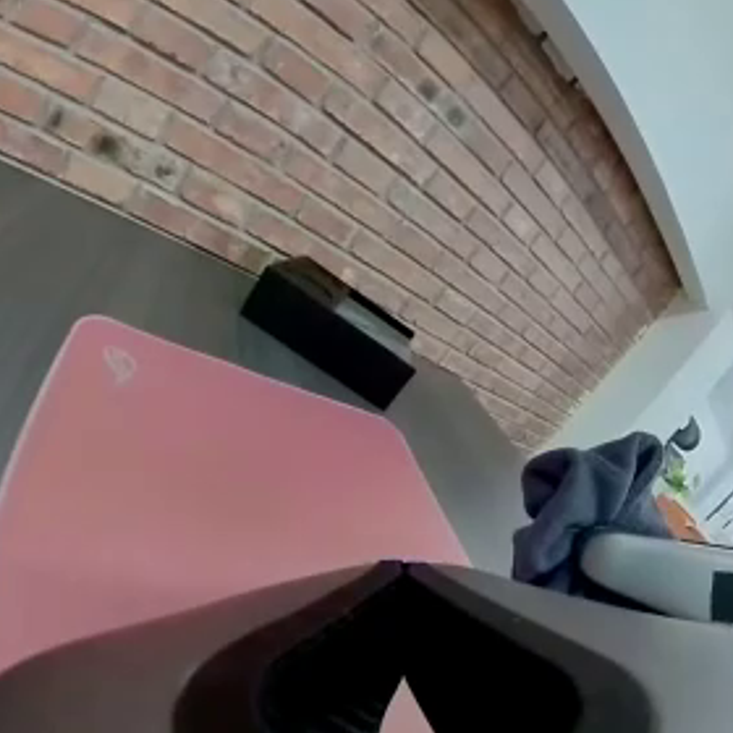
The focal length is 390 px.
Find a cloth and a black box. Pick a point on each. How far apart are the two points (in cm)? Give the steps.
Cloth: at (579, 493), depth ≈ 15.6 cm
Black box: at (299, 302), depth ≈ 51.8 cm
Gap across the image ≈ 26.3 cm
Depth gap = 51.8 − 15.6 = 36.2 cm
Total distance = √(gap across the image² + depth gap²) = √(26.3² + 36.2²) = 44.7 cm
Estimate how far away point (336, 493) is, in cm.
35.7
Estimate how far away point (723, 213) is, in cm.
85.9
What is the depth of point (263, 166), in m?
0.572
